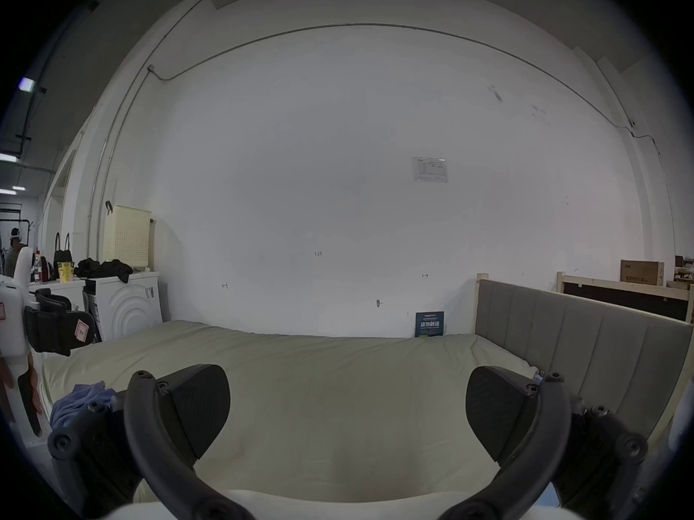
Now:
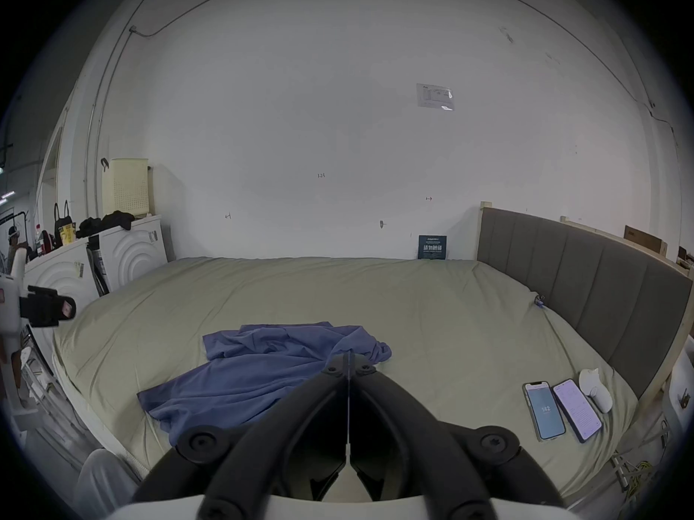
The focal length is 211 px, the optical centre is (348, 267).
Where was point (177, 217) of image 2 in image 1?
[175, 277]
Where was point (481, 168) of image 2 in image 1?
[476, 239]
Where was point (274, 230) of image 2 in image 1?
[270, 305]
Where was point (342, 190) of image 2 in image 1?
[339, 269]
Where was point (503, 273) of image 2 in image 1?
[502, 347]
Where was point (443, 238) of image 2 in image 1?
[441, 314]
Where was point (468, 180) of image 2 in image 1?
[464, 252]
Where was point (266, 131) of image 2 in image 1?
[265, 204]
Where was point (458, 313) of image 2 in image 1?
[456, 400]
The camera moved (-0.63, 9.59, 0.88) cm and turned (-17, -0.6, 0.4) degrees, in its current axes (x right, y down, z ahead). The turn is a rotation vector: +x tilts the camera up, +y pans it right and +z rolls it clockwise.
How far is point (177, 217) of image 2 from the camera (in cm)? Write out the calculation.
Same point in image 1: (175, 277)
Lens distortion: too large to triangulate
Estimated depth ≈ 126.2 cm
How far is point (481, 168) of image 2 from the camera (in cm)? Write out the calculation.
Same point in image 1: (476, 239)
Lens distortion: too large to triangulate
Estimated depth ≈ 102.5 cm
